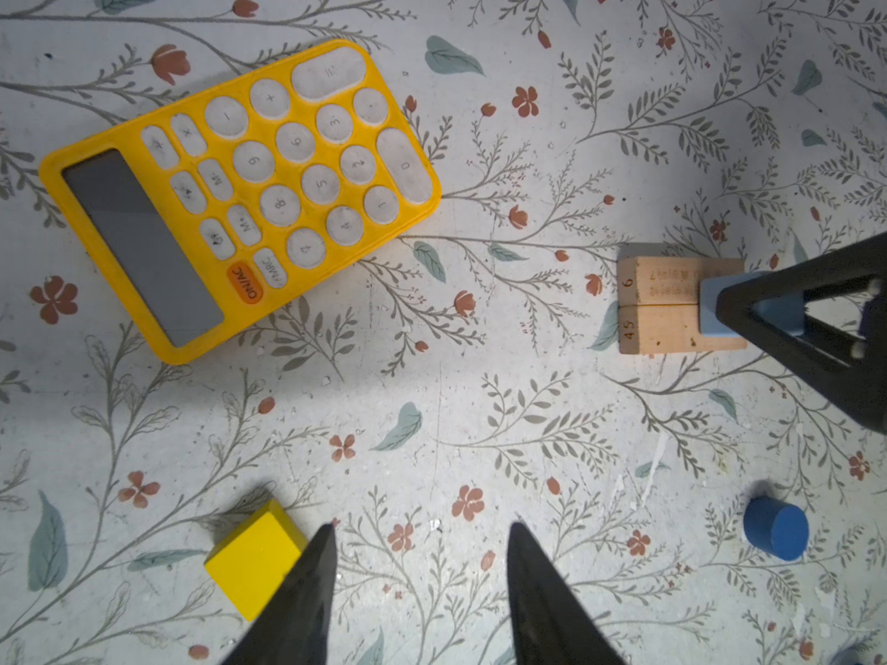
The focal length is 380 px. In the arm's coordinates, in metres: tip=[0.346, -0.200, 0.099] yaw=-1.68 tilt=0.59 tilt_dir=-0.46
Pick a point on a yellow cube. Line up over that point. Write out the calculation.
Yellow cube: pixel (251, 561)
Spot straight below the gripper: (376, 463)
Gap right in the image ~ -0.052 m
Gap up in the image ~ -0.030 m
Image right, in the arm's axes = (cos(yaw), sin(yaw)) = (cos(-1.68), sin(-1.68)) = (-0.109, -0.994)
Image up, in the arm's axes = (-sin(yaw), cos(yaw)) = (0.994, -0.109)
Move = gap right * image right + gap up * image up = -0.052 * (-0.109, -0.994) + (-0.030) * (0.994, -0.109) = (-0.024, 0.055) m
Target = tip + move = (0.346, -0.200) + (-0.024, 0.055) = (0.322, -0.145) m
Distance to move = sqrt((-0.024)**2 + 0.055**2) = 0.060 m
Already lined up (within 0.02 m)? 0.060 >= 0.02, so no
